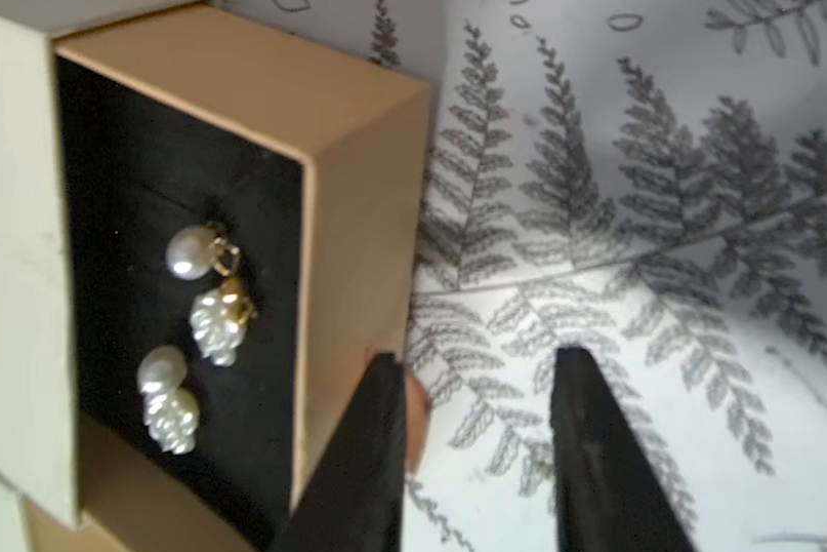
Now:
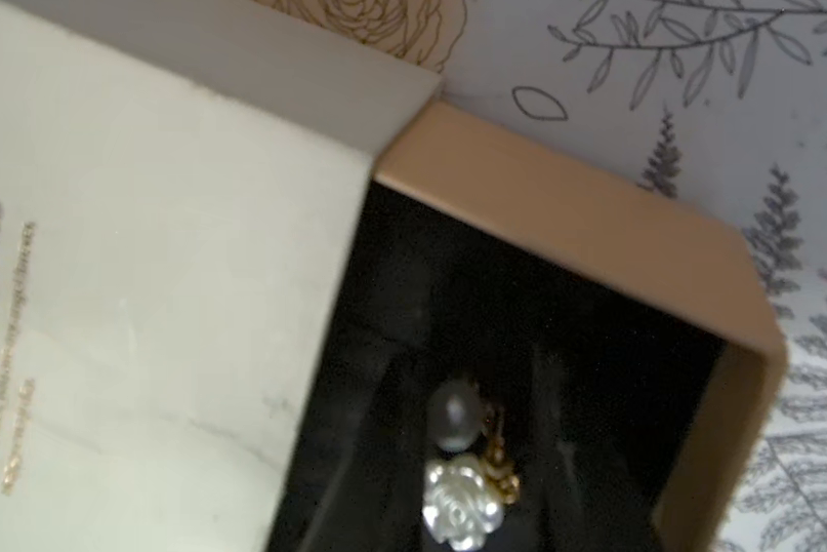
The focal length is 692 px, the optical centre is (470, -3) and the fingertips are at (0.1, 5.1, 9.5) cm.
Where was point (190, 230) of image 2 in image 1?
out of view
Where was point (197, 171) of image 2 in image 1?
out of view
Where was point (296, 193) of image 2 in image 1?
[17, 72]
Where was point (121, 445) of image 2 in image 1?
out of view
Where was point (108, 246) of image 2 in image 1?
out of view
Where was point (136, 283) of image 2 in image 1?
out of view
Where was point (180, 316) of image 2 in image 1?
out of view
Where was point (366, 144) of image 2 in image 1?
[50, 27]
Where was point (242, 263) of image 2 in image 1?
[6, 131]
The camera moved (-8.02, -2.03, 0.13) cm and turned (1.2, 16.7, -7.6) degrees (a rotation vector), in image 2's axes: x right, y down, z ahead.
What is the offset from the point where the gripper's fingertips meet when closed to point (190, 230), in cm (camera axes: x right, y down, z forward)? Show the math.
In image 1: out of view, so can't triangulate
Depth: about 8.6 cm
Right of the camera: about -3.5 cm
Down from the camera: about 2.7 cm
Offset = (right, down, depth) - fingertips = (-3.5, 2.7, 8.6) - (0.1, 5.1, 9.5) = (-3.6, -2.4, -0.9) cm
If I closed now, would that point be between the fingertips? no
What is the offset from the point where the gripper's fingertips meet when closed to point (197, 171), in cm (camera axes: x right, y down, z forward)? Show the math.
In image 1: out of view, so can't triangulate
Depth: about 8.5 cm
Right of the camera = (x - centre x) * depth / focal length = (197 - 470) * 8.5 / 692 = -3.4 cm
Down from the camera = (y - centre y) * depth / focal length = (171 - (-3)) * 8.5 / 692 = 2.1 cm
Offset = (right, down, depth) - fingertips = (-3.4, 2.1, 8.5) - (0.1, 5.1, 9.5) = (-3.5, -3.0, -1.0) cm
If I closed now, would that point be between the fingertips? no
